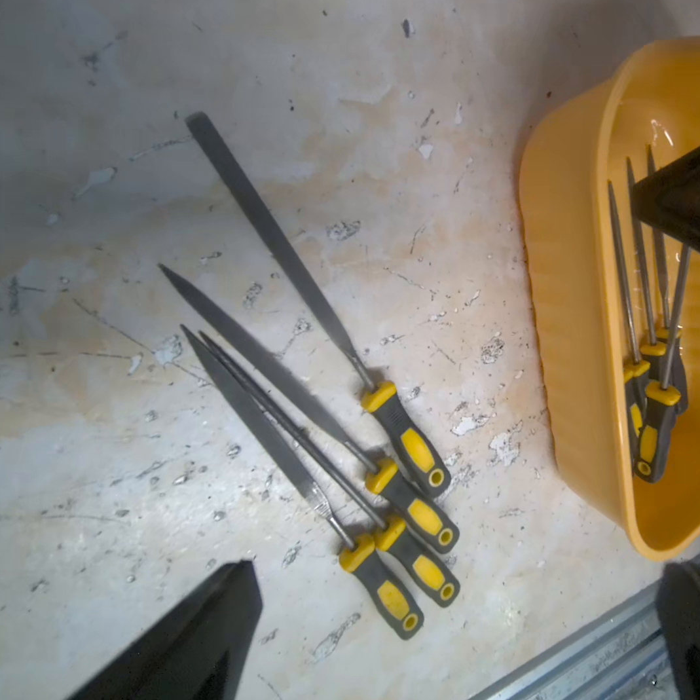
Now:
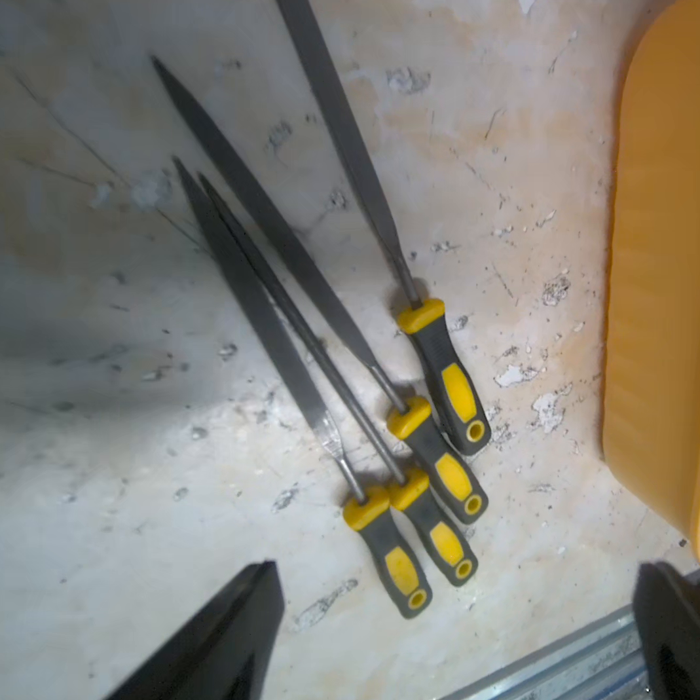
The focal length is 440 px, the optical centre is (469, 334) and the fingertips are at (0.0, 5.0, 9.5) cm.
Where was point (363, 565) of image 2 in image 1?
[363, 600]
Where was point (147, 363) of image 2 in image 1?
[176, 471]
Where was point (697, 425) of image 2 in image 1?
[611, 444]
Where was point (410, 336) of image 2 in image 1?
[372, 413]
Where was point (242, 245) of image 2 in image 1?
[235, 373]
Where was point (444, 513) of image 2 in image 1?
[424, 547]
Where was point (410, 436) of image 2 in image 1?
[383, 490]
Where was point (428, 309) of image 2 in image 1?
[383, 390]
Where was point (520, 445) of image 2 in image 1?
[485, 480]
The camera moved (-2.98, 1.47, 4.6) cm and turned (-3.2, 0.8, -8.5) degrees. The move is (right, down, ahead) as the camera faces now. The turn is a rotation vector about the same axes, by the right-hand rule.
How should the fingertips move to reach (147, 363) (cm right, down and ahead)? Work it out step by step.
Same point in image 1: (176, 471)
Lens distortion: small, but non-square pixels can throw off triangulation
Estimated depth ≈ 12.0 cm
Right of the camera = (x - centre x) * depth / focal length = (147 - 469) * 12.0 / 440 = -8.8 cm
Down from the camera = (y - centre y) * depth / focal length = (363 - 334) * 12.0 / 440 = 0.8 cm
From the fingertips = (right, down, depth) - fingertips = (-8.8, 0.8, 12.0) - (0.0, 5.0, 9.5) = (-8.8, -4.2, 2.5) cm
Between the fingers? no
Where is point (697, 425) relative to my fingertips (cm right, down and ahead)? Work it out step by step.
Same point in image 1: (611, 444)
Lens distortion: small
Without the rotation = (611, 444) rotated by (3.2, -0.8, 8.5) degrees = (587, 437)
Shift in x = 587 - 697 = -110 px
Pixels from centre = 587 - 469 = 118 px
Depth = (focal length * move right - pixels from centre * move ahead) / shift = (440 * (-2.98) - 118 * 4.6) / (-110) = (-1311.2 - 542.8) / (-110) = -1854 / (-110) = 16.9 cm
Right of the camera ≈ 8.8 cm
Down from the camera ≈ 3.3 cm
From the fingertips = (right, down, depth) - fingertips = (8.8, 3.3, 16.9) - (0.0, 5.0, 9.5) = (8.8, -1.7, 7.4) cm
Between the fingers? no
